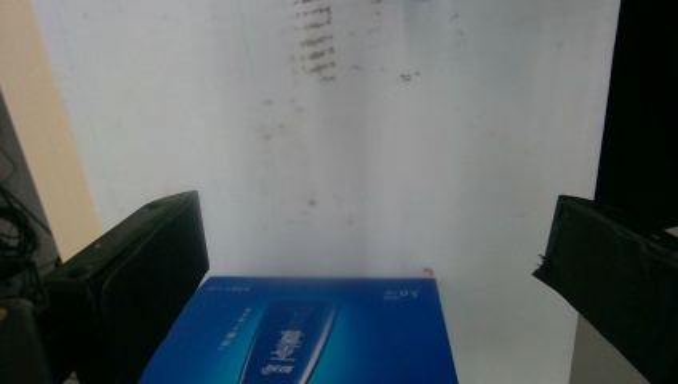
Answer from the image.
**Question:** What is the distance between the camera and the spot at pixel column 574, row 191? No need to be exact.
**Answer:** 309mm

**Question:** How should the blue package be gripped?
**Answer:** Grip it gently by opposite sides so that it isn't crushed.

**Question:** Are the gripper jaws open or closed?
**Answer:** The gripper jaws are open, with a wide gap between them.

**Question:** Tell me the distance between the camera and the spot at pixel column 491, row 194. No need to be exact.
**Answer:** 318mm

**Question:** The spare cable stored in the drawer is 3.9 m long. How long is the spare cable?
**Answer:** The spare cable is 3.9 m long.

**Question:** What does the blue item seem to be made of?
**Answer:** It seems to be made of printed cardboard.

